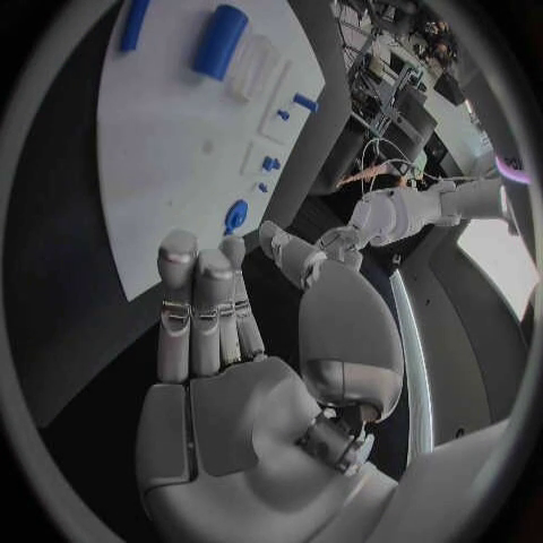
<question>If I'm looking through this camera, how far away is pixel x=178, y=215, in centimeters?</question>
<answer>19.3 centimeters</answer>
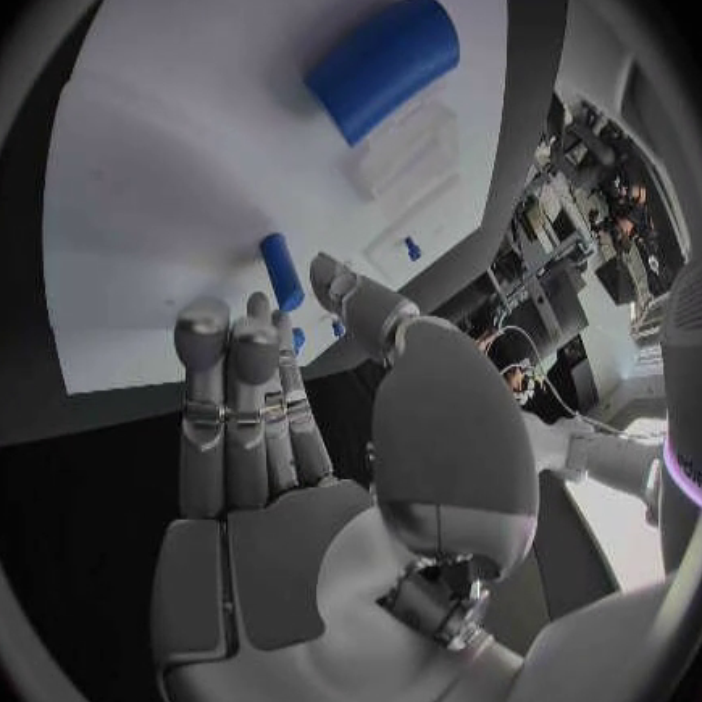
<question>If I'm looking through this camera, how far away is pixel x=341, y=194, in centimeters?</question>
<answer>13.3 centimeters</answer>
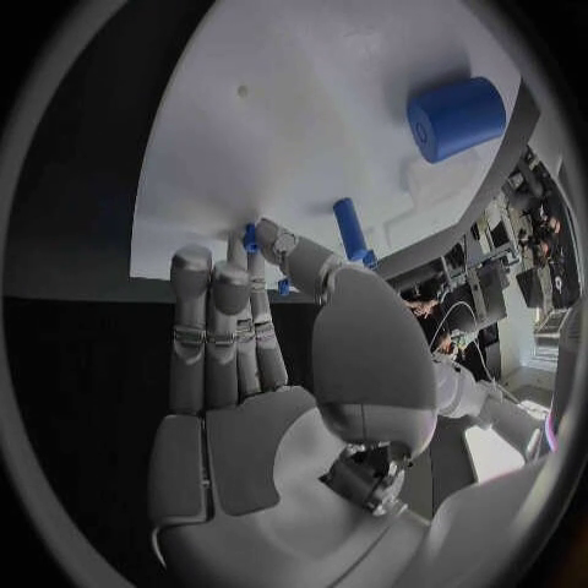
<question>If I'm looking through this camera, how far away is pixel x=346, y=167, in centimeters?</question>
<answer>10.0 centimeters</answer>
